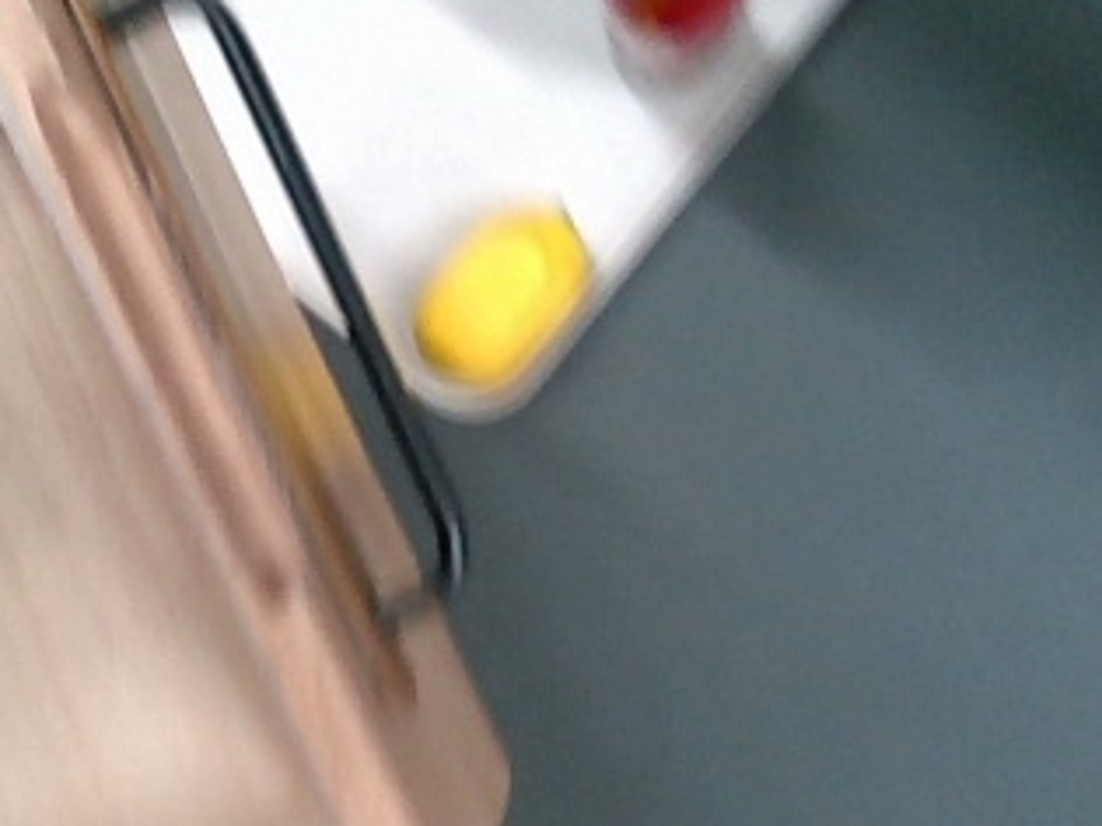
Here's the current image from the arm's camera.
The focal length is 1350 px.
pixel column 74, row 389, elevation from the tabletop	8.8 inches
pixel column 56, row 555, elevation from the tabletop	8.9 inches
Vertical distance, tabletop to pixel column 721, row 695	0.0 inches
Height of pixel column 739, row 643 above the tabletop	0.0 inches
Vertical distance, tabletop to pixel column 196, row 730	8.9 inches
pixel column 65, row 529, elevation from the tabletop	8.9 inches
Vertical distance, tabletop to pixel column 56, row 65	13.0 inches
